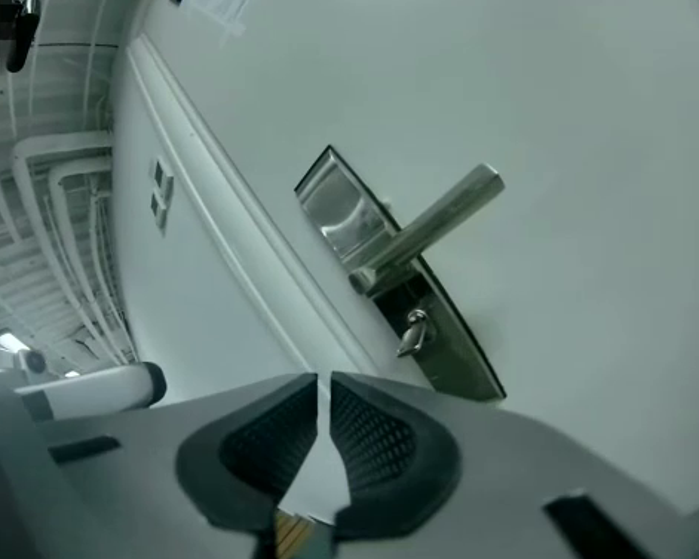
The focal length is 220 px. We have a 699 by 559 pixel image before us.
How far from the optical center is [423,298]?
21.2 centimetres

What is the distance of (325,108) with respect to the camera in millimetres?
193

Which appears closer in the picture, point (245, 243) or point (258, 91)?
point (258, 91)

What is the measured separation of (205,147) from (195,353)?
715mm

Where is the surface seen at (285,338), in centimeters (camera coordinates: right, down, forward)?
(-9.3, 8.9, 31.7)

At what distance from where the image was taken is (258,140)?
0.800 ft

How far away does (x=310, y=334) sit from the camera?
308mm

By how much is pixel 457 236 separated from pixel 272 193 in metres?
0.221

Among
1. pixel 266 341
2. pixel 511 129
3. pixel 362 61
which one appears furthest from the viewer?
pixel 266 341

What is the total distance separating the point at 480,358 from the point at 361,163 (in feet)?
0.740

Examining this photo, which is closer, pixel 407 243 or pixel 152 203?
pixel 407 243

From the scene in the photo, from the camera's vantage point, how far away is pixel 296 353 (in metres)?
0.318

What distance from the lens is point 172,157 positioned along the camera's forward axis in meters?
0.314

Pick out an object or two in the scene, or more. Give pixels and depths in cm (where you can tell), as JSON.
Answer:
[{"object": "key", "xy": [410, 328], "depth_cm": 21.6}, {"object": "lever handle", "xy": [440, 221], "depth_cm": 13.1}, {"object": "door", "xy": [560, 110]}, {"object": "lock plate", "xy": [457, 353], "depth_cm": 21.6}]

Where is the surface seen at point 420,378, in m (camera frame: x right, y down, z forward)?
(0.088, 0.120, 0.260)

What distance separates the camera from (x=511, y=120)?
13.3 cm

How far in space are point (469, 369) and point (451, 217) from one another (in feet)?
0.559

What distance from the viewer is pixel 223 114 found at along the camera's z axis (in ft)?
0.832
